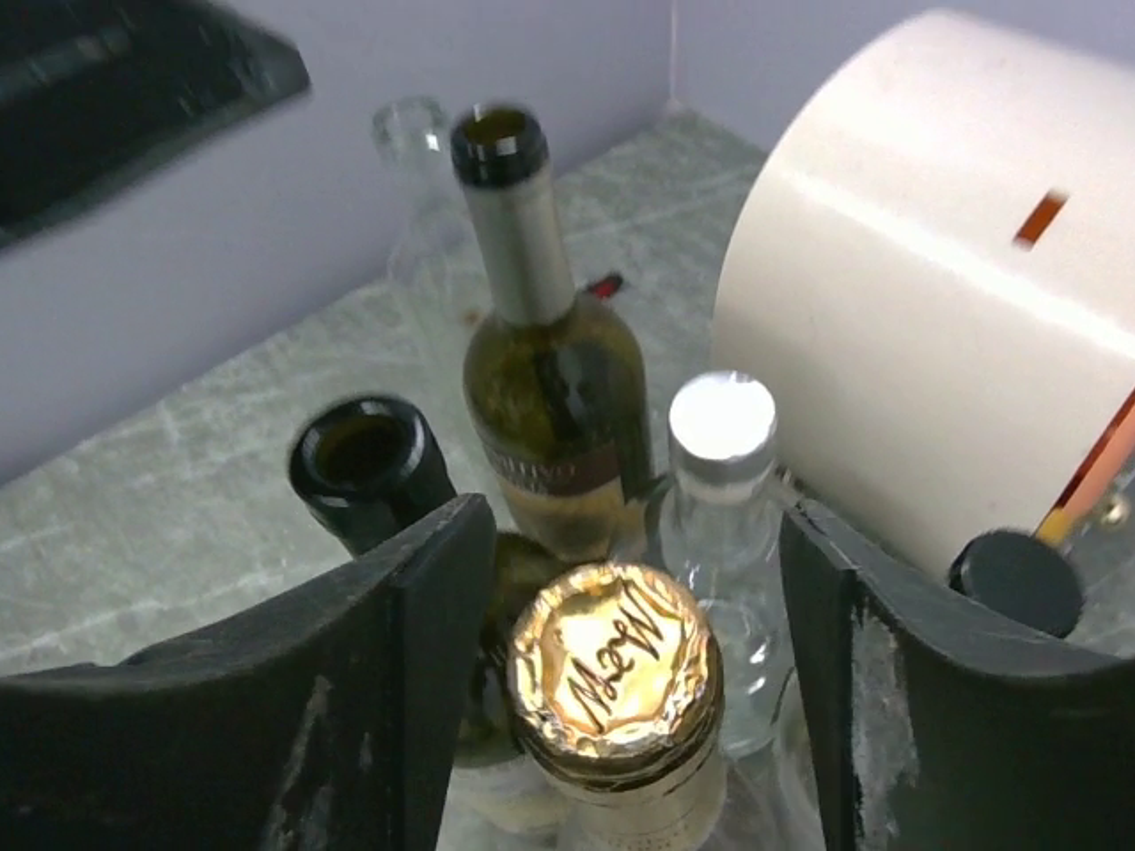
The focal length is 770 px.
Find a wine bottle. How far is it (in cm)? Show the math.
Location: (555, 380)
Endpoints: (472, 339), (626, 327)
Apparent size = √((626 − 472)² + (339 − 327)²) = 154 px
Physical size ≈ 5.9 cm
Depth = focal length × physical size ÷ apparent size = 770 × 5.9 ÷ 154 = 29.5 cm
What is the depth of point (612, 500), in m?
0.33
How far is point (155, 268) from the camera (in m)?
0.52
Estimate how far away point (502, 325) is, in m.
0.28
